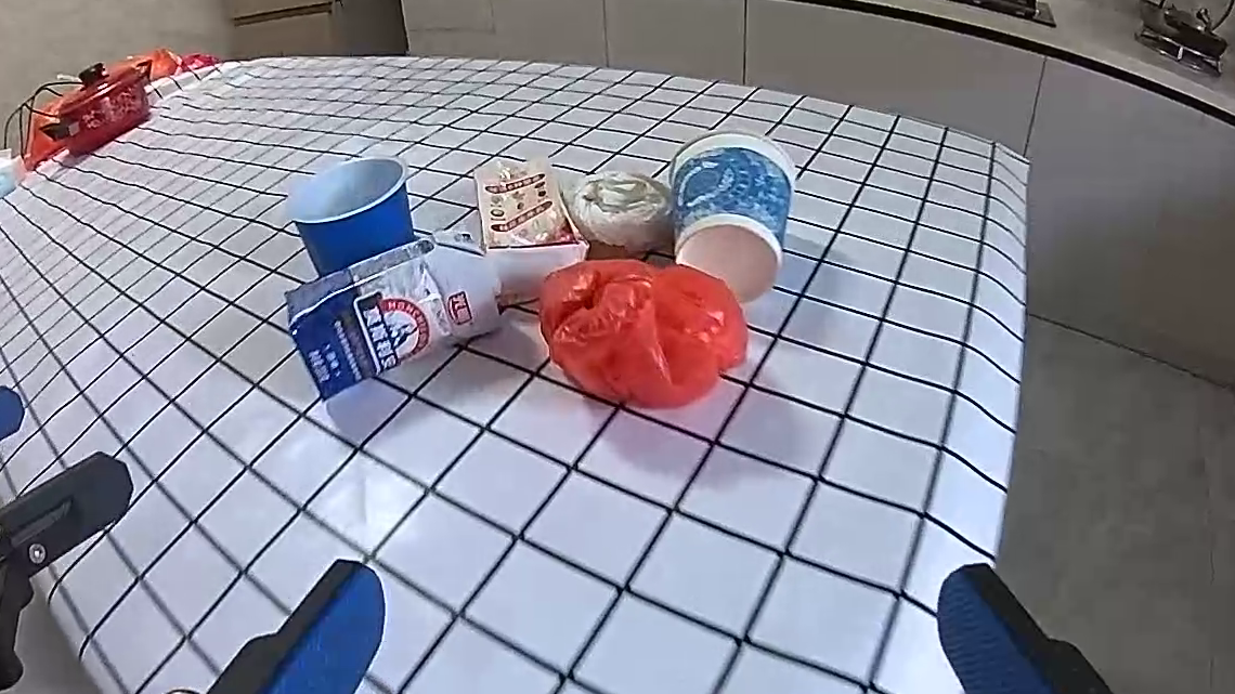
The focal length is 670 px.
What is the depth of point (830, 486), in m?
0.249
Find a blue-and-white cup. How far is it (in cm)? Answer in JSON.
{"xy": [733, 183], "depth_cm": 31.5}
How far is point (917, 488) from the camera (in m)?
0.245
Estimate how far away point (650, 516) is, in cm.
24.1
